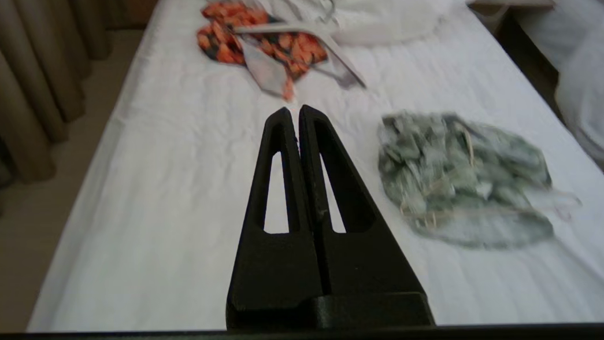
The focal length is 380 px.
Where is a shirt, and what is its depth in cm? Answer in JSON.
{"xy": [460, 181], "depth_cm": 75.9}
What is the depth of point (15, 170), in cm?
144.0
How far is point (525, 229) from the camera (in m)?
0.715
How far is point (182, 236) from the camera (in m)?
0.697
